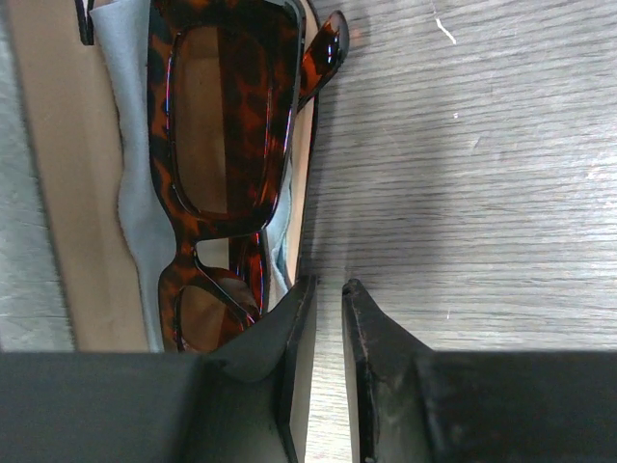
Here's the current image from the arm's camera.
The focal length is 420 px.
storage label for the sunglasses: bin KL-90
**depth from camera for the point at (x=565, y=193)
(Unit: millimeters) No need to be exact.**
112 mm

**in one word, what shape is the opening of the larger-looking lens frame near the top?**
rectangular

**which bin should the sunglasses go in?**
they should go in bin KL-90.

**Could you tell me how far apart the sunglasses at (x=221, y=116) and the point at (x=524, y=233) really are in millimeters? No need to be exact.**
97 mm

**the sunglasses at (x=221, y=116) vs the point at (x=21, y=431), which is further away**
the sunglasses at (x=221, y=116)

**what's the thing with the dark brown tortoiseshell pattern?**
it's a pair of sunglasses.

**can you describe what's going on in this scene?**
a pair of tortoiseshell sunglasses sits on a pale blue cloth inside an open tan container. the container is on a grey, wood-grained surface, and two dark gripper fingers reach in from the bottom of the view.

